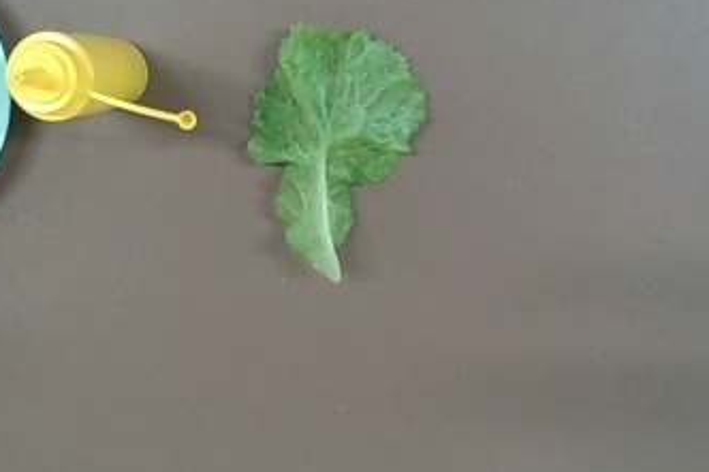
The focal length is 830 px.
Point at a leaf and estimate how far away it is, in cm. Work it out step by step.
Location: (342, 103)
Edge pixels: (280, 217), (377, 41)
Span in pixels = sqrt((377 - 280)^2 + (217 - 41)^2) = 201 px
True span: about 13.8 cm
Distance = focal length * true span / span in pixels = 830 * 13.8 / 201 = 57.0 cm
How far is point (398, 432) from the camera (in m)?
0.632
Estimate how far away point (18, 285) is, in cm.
61.3
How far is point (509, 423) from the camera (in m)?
0.629
